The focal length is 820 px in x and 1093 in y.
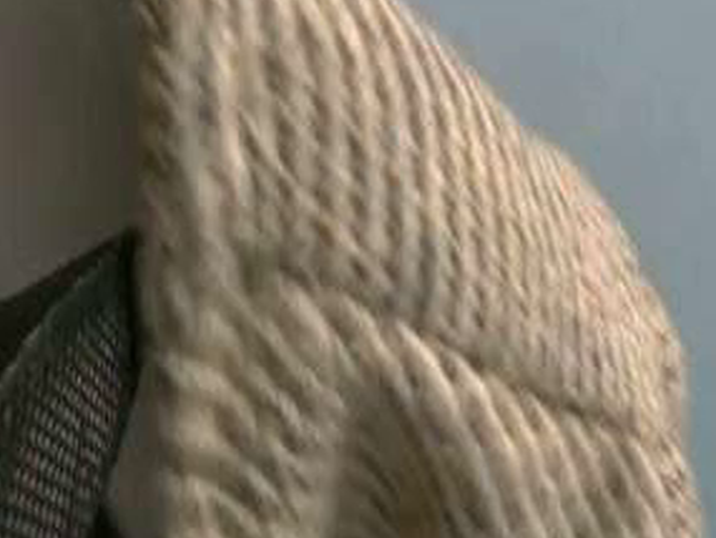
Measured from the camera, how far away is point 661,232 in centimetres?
46.8

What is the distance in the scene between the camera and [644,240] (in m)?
0.47

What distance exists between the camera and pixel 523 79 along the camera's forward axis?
47.9 centimetres

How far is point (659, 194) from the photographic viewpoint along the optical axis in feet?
1.53

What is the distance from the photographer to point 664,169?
46.2cm

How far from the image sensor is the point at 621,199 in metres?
0.47
